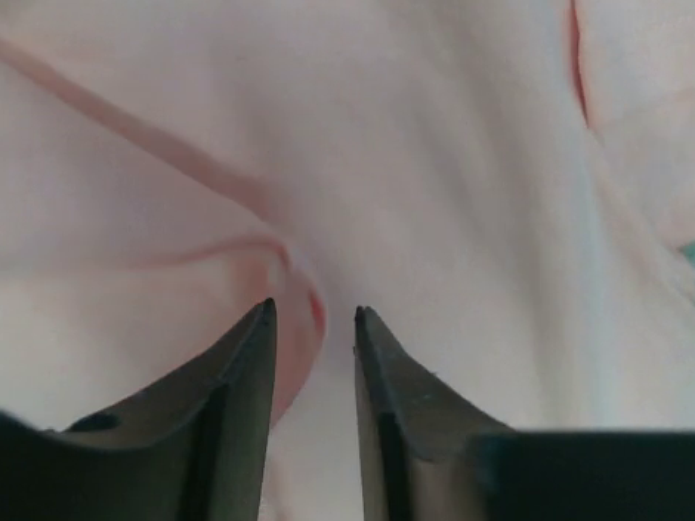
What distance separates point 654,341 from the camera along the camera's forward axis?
0.270 m

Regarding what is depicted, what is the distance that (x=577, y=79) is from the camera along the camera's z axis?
20.6 centimetres

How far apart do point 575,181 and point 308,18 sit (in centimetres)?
11.9

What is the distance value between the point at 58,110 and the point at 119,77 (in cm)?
2.0

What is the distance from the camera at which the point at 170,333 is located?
7.88 inches

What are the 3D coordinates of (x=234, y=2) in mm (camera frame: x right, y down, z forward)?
(-33, -75, 166)

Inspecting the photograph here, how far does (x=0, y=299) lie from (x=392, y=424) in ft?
0.515

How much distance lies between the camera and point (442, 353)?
0.238 meters

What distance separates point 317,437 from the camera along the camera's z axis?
238mm

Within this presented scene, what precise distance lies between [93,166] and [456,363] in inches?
6.19

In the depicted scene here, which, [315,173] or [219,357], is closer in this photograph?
[219,357]

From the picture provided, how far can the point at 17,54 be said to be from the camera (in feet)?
0.513

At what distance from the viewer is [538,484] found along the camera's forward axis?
0.105 ft

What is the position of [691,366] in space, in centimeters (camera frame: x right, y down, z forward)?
(16.8, 5.2, 28.4)

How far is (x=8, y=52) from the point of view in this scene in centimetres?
15.6

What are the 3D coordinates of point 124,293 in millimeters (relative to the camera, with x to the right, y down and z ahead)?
(-74, 11, 192)

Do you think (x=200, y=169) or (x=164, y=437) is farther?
(x=200, y=169)

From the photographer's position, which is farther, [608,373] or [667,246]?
[608,373]

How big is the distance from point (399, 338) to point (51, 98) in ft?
0.482

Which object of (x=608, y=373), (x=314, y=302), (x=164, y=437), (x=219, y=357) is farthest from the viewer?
(x=608, y=373)

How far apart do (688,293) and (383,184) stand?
0.161 meters

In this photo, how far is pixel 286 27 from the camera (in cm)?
17.3

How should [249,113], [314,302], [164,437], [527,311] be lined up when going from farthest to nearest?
[527,311]
[314,302]
[249,113]
[164,437]
